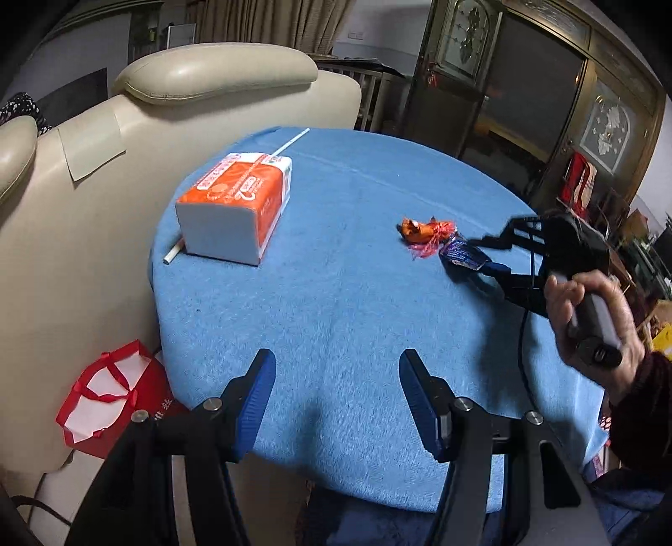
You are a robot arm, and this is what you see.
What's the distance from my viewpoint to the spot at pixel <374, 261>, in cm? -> 30.6 cm.
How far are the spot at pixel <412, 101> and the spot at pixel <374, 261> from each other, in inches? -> 73.4 in.
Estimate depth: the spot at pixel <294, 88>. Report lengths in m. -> 0.555 m.
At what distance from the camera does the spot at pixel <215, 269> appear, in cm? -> 26.0 cm.
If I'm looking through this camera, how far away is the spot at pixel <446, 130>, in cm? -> 184.1 cm.
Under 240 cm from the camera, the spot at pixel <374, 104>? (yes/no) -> Yes.
